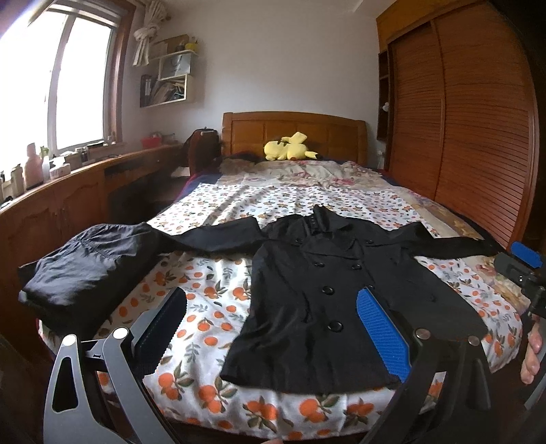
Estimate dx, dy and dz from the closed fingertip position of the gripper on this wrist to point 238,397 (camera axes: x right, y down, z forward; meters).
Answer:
(-0.045, 0.189, 0.083)

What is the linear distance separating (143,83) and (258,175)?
167.6 centimetres

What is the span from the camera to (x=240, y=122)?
1.897 m

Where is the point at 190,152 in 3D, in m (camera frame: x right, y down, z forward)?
(-0.547, -0.523, 1.278)

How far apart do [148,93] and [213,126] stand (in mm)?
844

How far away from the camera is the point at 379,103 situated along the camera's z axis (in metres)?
1.789

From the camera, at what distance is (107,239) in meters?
0.410

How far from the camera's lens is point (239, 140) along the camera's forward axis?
76.21 inches

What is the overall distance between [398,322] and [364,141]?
90.06 inches

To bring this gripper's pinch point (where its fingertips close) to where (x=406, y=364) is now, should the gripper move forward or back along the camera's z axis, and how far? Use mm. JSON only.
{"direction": "back", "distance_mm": 77}

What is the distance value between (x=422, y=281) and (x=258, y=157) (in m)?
1.704

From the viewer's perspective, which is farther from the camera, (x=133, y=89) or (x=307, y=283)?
(x=133, y=89)

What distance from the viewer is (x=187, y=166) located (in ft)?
6.177

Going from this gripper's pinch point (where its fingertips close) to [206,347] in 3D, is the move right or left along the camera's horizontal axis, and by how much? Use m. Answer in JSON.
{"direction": "left", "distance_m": 0.100}

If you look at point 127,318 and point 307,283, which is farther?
point 307,283

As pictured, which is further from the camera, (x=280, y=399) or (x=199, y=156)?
(x=199, y=156)

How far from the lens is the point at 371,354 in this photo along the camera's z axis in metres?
0.259

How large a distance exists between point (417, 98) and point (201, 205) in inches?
66.70

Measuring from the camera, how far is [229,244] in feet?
1.832

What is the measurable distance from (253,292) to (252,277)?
0.054m

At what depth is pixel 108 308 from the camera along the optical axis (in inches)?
11.30

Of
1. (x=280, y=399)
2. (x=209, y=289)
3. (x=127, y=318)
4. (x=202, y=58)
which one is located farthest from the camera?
(x=202, y=58)

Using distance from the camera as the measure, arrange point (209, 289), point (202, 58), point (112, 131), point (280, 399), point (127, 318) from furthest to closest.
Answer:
point (202, 58) → point (112, 131) → point (209, 289) → point (127, 318) → point (280, 399)

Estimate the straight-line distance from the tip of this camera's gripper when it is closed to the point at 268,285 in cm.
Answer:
31.3

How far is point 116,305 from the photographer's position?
0.312 metres

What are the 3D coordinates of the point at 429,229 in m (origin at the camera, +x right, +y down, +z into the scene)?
(0.651, -0.006, 0.686)

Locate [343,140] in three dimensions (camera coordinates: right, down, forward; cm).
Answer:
(72.9, -91.2, 192.2)
